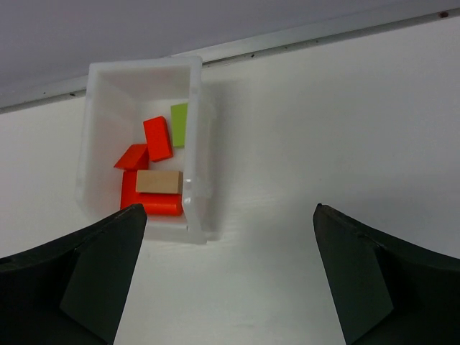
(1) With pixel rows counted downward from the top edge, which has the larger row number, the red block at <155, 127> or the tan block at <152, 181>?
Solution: The tan block
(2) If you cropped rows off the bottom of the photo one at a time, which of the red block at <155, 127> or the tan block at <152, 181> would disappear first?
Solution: The tan block
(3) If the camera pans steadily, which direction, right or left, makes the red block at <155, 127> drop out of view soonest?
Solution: Right
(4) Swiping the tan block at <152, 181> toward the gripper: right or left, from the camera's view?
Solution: Right
